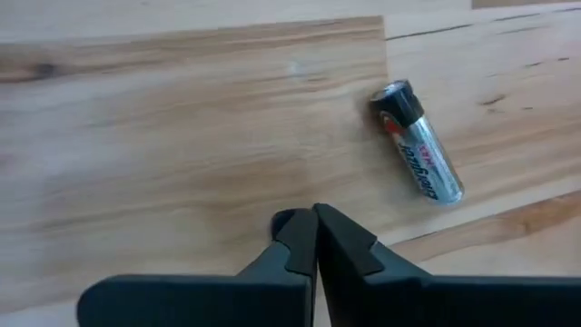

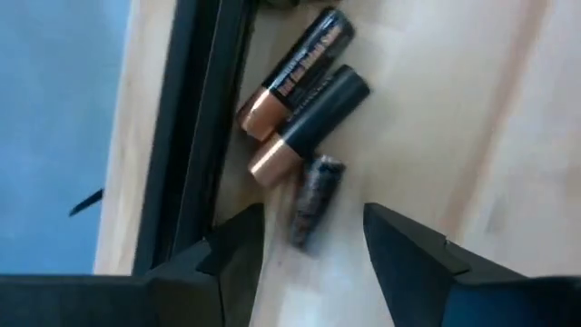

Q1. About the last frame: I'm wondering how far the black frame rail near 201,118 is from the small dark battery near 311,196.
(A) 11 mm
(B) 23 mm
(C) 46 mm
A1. C

